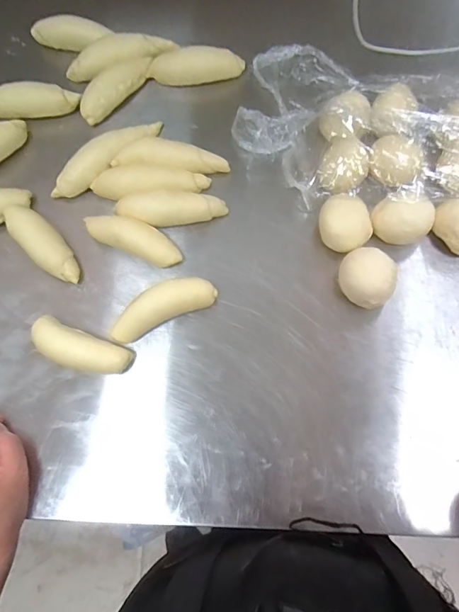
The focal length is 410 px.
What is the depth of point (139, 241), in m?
0.420
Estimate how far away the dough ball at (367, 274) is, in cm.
41.5
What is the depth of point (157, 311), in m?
0.392
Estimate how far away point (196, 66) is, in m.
0.485
